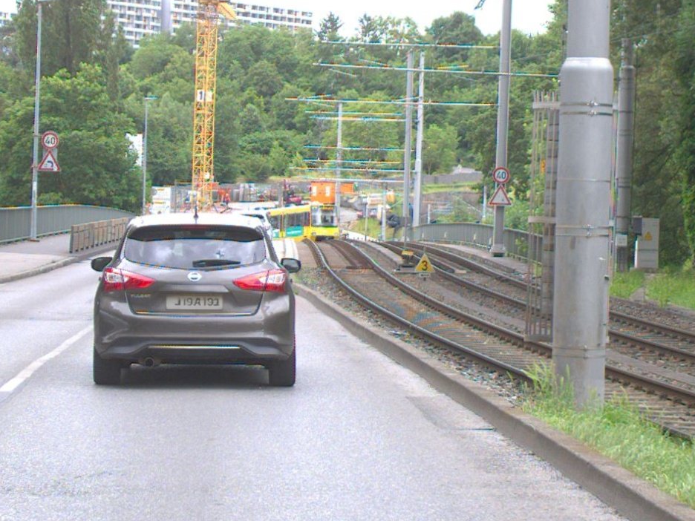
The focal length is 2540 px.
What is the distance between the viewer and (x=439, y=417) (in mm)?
18748

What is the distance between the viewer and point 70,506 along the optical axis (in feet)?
42.8

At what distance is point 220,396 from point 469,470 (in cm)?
584

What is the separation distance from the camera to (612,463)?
14.2 metres

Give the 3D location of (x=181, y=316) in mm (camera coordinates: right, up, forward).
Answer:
(-1371, -459, 20987)

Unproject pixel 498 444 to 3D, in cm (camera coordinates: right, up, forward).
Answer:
(99, -119, 1669)

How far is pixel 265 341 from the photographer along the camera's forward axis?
20973 mm

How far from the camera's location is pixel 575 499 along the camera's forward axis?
13660 mm

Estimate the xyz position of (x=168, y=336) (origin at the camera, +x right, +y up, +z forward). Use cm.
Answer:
(-148, -63, 2095)

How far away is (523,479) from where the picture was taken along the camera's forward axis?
47.6 ft

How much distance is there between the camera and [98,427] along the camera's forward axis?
17.6 metres

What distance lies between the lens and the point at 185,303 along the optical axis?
69.4 ft

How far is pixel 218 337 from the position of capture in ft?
68.8
